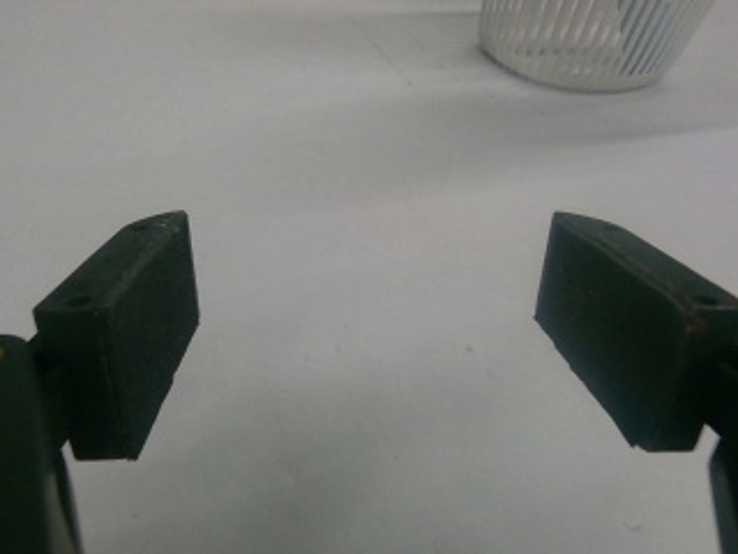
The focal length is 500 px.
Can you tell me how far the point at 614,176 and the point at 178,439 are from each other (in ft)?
0.725

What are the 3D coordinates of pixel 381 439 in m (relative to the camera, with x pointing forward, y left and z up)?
(0.136, -0.003, -0.044)

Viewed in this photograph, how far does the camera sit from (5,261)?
0.156 m

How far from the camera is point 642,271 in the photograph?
8.2cm

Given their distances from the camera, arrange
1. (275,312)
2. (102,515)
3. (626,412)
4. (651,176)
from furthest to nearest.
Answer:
(651,176)
(275,312)
(102,515)
(626,412)

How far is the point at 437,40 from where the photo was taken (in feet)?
1.089

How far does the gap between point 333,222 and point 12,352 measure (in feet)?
0.442

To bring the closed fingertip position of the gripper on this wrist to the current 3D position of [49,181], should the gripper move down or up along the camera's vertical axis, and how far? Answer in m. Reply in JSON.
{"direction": "up", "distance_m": 0.033}

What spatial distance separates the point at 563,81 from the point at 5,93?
0.293 metres

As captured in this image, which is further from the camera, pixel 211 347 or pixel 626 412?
pixel 211 347

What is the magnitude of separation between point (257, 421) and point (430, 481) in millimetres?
48

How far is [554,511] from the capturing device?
0.129 m

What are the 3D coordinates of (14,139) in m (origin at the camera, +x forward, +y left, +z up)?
(0.204, 0.151, 0.058)

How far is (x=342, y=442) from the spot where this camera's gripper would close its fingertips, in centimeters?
5.6

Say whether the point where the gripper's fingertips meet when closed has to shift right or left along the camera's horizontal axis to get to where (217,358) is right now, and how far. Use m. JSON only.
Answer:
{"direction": "left", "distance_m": 0.044}

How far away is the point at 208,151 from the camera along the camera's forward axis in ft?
0.709

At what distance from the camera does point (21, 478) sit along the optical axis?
5.0 cm

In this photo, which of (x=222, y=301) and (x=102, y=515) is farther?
(x=222, y=301)

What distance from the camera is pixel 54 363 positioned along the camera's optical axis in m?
0.072

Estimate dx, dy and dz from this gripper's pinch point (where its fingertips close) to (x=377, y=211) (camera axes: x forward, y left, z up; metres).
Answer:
(0.094, -0.004, 0.022)

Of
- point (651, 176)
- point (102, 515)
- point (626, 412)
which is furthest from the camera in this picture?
point (651, 176)

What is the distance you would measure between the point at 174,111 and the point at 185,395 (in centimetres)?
15.4

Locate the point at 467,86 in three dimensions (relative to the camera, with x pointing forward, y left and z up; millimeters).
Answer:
(290, -56, 109)

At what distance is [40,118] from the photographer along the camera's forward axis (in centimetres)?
21.7

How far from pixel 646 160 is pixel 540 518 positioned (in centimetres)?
20.1

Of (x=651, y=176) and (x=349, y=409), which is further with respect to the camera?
(x=651, y=176)

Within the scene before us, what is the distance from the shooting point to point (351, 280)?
0.175 meters
